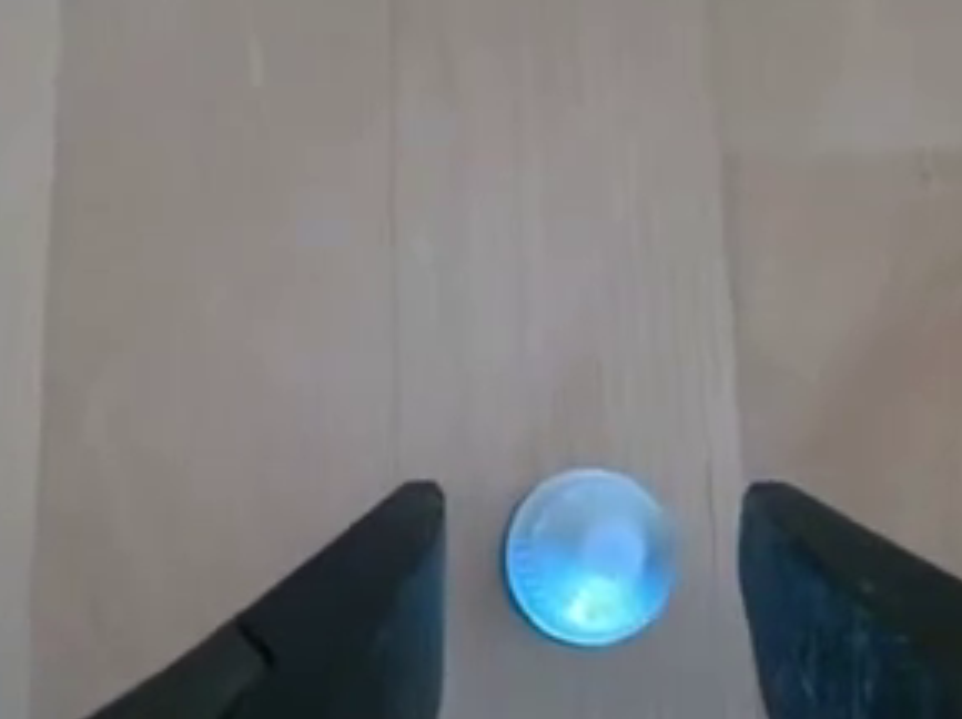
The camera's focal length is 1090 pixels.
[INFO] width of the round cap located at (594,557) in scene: 2 cm
